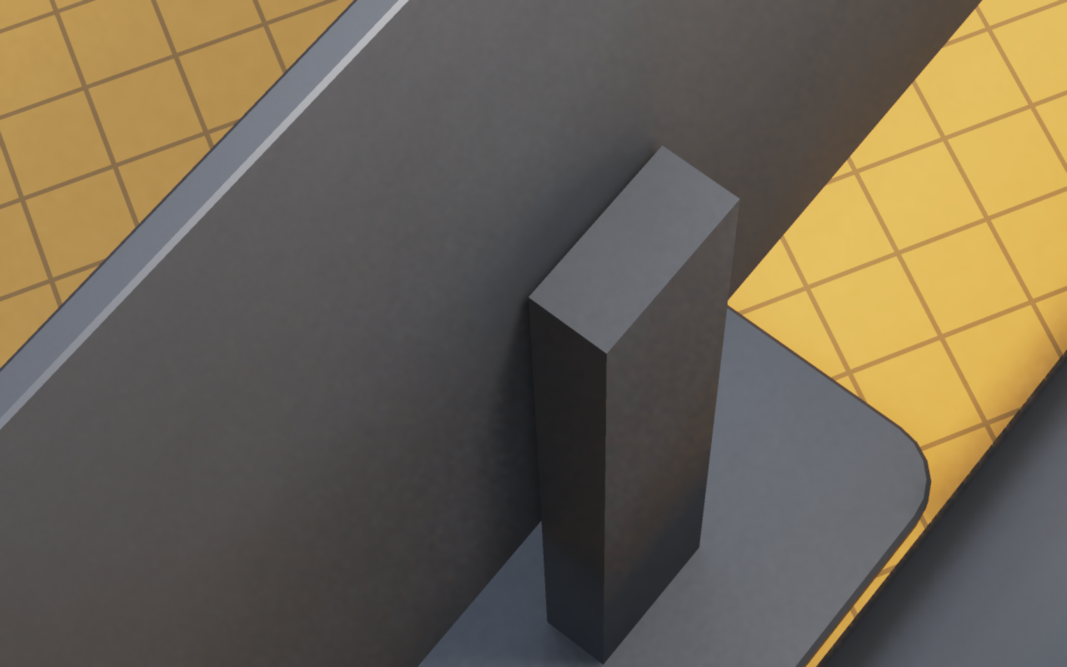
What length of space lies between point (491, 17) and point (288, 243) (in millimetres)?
63

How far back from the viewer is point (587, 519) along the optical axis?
2.441ft

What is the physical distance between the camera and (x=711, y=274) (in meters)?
0.661

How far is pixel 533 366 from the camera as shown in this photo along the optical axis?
668mm

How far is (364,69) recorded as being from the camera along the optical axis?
46.4 cm

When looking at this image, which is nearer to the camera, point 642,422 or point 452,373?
point 452,373

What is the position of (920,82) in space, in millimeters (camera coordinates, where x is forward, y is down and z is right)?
(971, -97, 150)

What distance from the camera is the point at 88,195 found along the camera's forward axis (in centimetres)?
95.9

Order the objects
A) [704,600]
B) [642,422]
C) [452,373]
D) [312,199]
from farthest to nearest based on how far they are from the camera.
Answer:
[704,600], [642,422], [452,373], [312,199]

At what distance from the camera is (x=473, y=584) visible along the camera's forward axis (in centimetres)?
76.3

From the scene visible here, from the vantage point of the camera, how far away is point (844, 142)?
0.818 m

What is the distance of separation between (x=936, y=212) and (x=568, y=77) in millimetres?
414

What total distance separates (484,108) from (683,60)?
0.107 m

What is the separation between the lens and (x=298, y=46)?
98.4 cm

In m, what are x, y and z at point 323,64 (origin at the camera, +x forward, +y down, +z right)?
(0.456, -0.049, -0.038)

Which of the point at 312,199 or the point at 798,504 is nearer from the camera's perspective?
the point at 312,199

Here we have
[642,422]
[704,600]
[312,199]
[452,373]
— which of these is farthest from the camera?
[704,600]

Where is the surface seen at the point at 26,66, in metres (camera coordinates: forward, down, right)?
(0.983, -0.105, -0.200)

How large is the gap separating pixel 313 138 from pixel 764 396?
0.465 m

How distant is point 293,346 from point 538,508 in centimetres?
26.5

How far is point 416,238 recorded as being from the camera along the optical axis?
21.30 inches

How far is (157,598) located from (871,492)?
1.325 ft

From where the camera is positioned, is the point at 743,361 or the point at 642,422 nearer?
the point at 642,422
